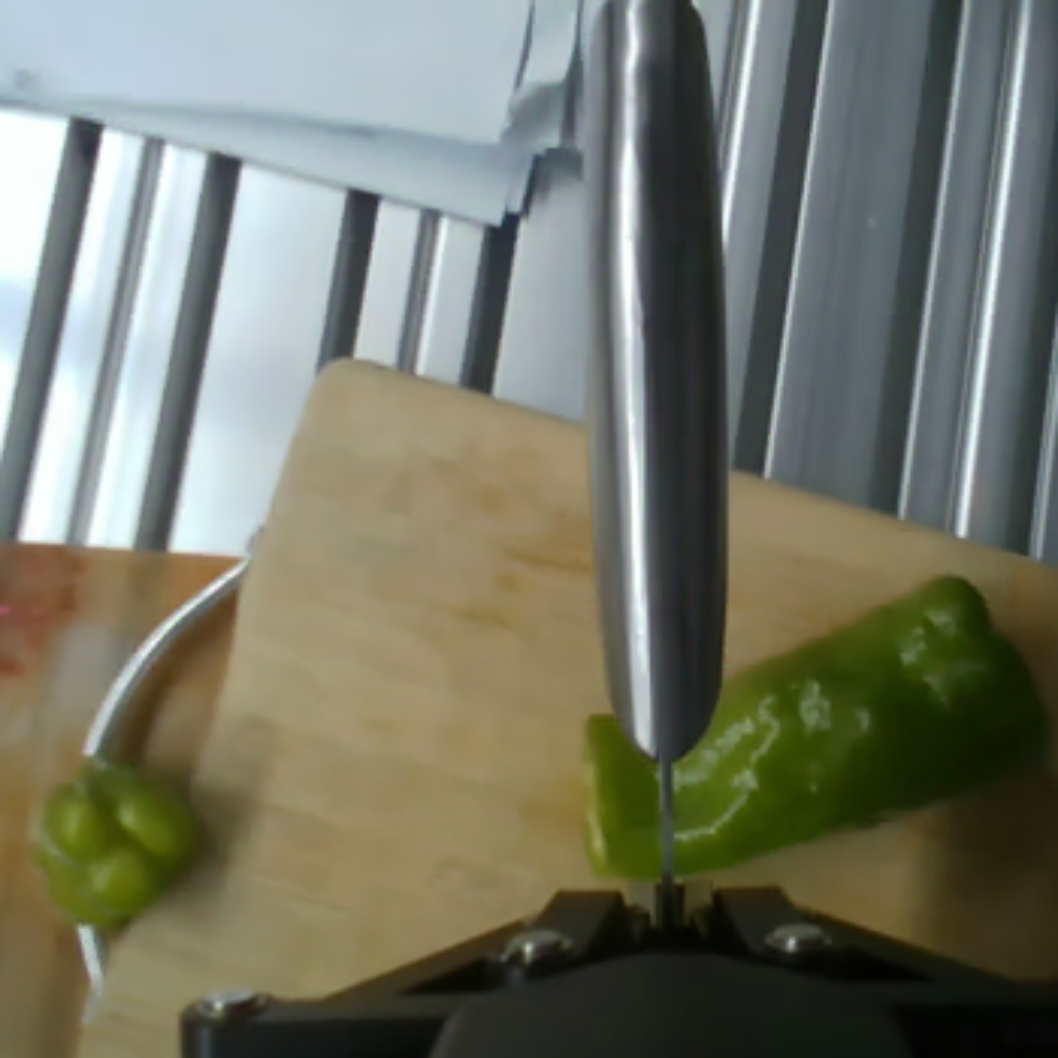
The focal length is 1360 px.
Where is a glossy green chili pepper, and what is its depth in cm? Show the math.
Location: (119, 835)
Endpoints: (52, 898), (165, 785)
Apparent span = √((165 − 52)² + (898 − 785)²) = 160 px
True span ≈ 3.7 cm
Distance from the camera = focal length × true span ÷ apparent span = 1360 × 3.7 ÷ 160 = 31.4 cm
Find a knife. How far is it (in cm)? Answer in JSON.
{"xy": [657, 391], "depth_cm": 14.7}
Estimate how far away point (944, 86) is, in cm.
40.1
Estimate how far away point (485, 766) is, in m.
0.353
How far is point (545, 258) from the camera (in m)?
0.389
